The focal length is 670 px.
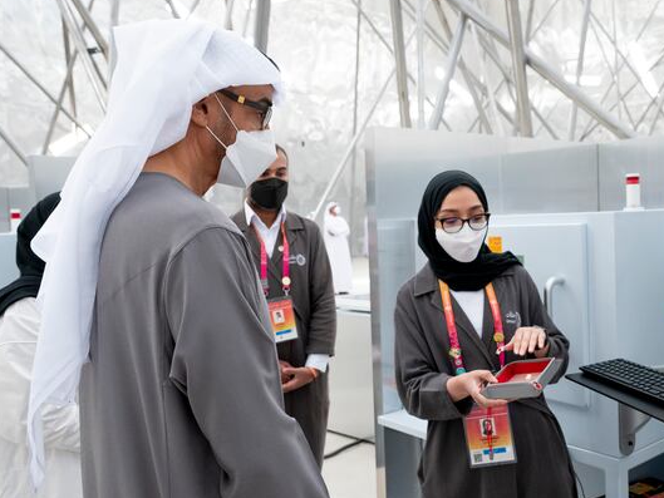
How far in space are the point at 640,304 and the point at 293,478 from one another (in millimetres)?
1828

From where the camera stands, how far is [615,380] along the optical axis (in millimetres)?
2019

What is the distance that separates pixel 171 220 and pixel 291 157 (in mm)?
13743

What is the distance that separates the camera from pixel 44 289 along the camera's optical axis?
134 cm

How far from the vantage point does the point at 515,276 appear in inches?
88.0

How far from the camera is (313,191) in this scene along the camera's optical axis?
50.9 feet

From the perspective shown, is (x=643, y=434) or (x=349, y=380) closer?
(x=643, y=434)

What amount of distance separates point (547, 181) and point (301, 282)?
1.57 m

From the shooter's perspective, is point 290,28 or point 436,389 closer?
point 436,389

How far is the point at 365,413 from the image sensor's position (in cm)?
494

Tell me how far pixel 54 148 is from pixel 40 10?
212cm

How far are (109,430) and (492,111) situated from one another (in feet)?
31.3

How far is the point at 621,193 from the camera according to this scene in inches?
161

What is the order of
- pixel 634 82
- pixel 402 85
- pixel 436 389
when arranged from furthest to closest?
1. pixel 634 82
2. pixel 402 85
3. pixel 436 389

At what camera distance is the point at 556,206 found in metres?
3.82

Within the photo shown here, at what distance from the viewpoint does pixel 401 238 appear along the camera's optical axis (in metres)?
2.96

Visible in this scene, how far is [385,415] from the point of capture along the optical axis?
285 cm

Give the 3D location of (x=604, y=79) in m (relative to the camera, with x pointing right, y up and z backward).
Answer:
(5.85, 3.65, -13.90)

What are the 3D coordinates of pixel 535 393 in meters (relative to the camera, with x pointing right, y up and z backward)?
(0.57, -0.40, -1.81)

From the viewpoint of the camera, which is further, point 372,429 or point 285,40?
point 285,40

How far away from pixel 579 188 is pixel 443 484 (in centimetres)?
250

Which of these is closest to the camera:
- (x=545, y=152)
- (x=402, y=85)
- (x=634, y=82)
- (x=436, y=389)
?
(x=436, y=389)

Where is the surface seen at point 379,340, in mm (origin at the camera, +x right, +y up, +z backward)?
(204, -389, -2824)
